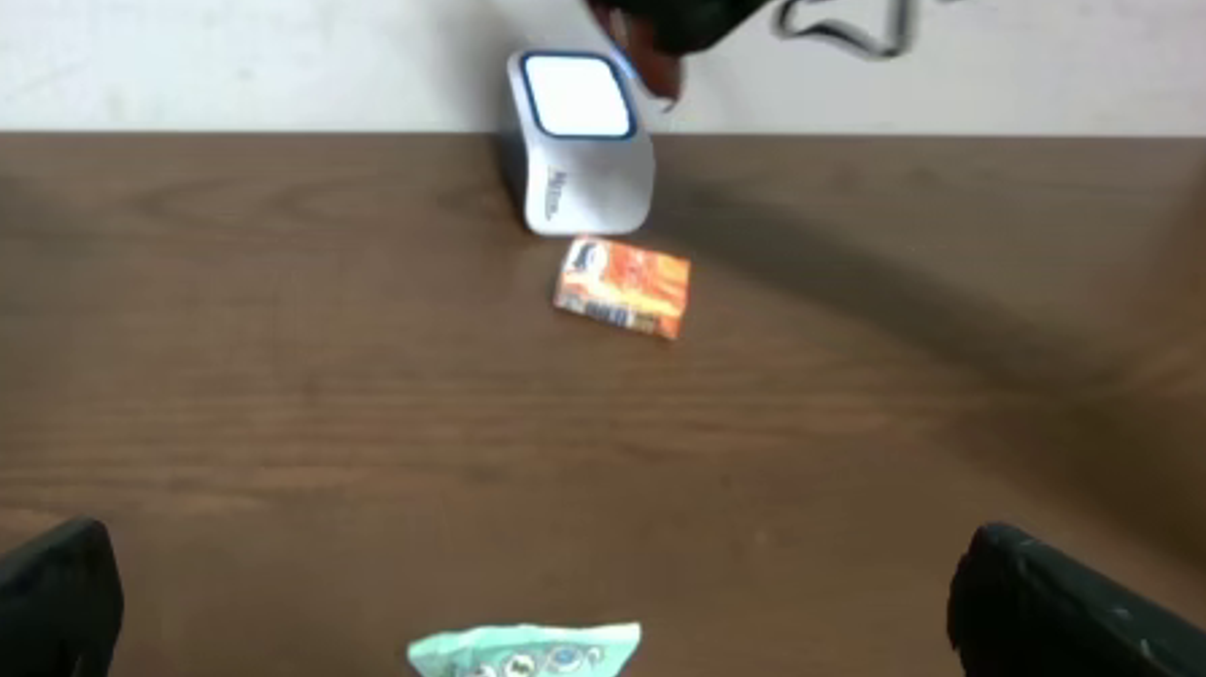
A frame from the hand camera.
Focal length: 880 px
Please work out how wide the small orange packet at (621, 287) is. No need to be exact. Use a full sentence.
The real-world width of the small orange packet at (621, 287) is close to 0.08 m.
